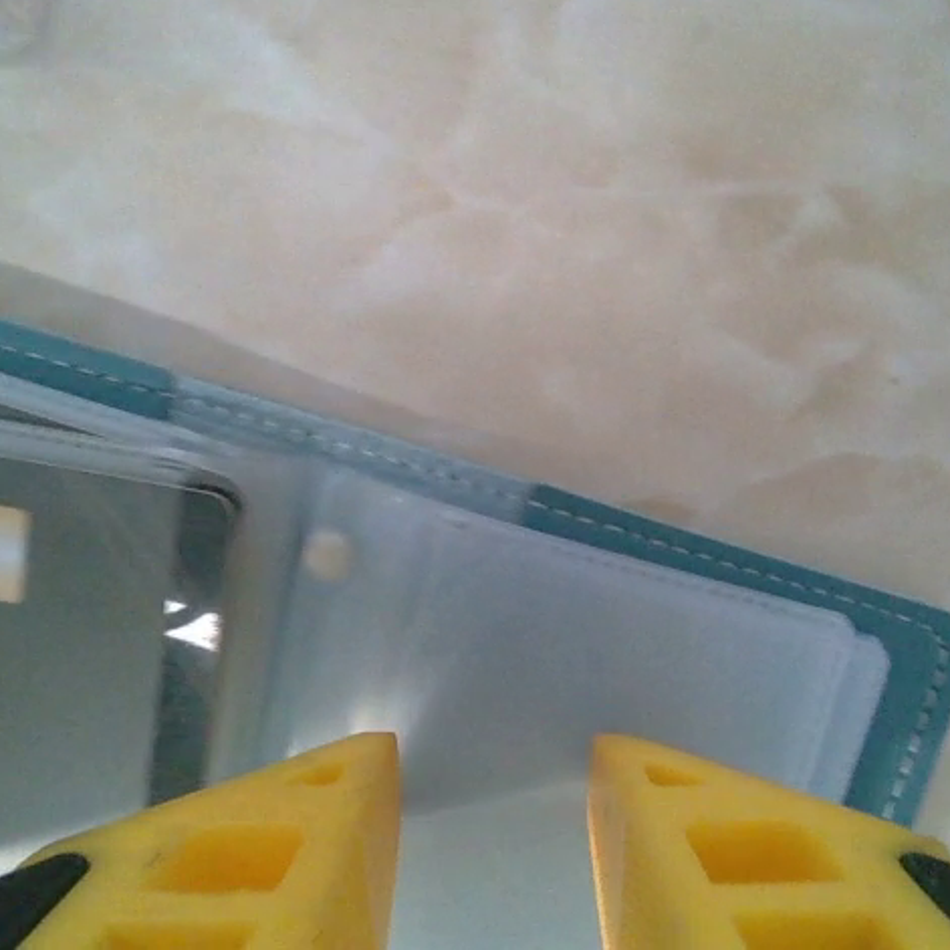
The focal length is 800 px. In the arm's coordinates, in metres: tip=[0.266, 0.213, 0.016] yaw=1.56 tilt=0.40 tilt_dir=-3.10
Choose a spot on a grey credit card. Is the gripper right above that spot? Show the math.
Grey credit card: pixel (15, 678)
Where the gripper would land: (498, 758)
Gap right in the picture ≈ -0.055 m
Gap up in the picture ≈ 0.012 m
Picture right, in the arm's axes = (cos(yaw), sin(yaw)) = (cos(1.56), sin(1.56)) = (0.011, 1.000)
Picture up, in the arm's axes = (-sin(yaw), cos(yaw)) = (-1.000, 0.011)
Move = gap right × picture right + gap up × picture up = -0.055 × (0.011, 1.000) + 0.012 × (-1.000, 0.011) = (-0.013, -0.055) m
New position = tip + move = (0.266, 0.213) + (-0.013, -0.055) = (0.253, 0.158) m
Length of the move = √((-0.013)² + (-0.055)²) = 0.057 m
Lined up (within 0.02 m)? 0.057 ≥ 0.02, so no
